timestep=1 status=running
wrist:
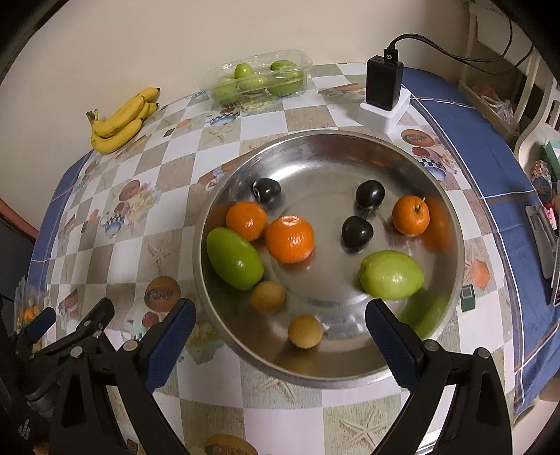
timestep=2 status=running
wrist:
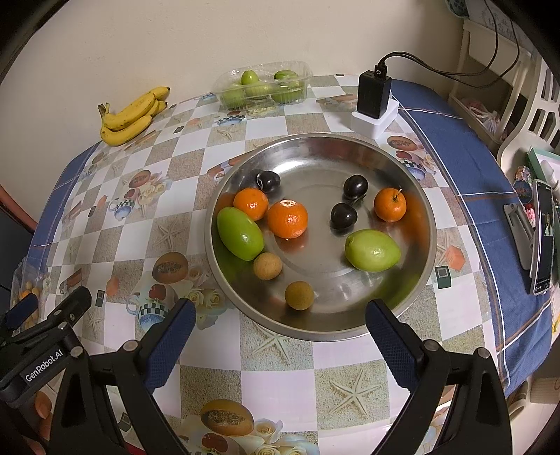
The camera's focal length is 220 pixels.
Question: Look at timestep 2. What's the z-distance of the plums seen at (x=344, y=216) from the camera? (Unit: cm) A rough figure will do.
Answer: 21

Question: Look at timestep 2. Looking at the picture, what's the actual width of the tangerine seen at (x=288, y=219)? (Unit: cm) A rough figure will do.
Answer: 4

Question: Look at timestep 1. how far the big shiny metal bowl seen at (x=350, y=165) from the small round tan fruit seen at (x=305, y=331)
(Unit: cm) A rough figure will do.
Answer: 17

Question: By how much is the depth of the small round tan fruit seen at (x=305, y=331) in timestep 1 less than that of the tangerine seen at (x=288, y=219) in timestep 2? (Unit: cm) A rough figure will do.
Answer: 5

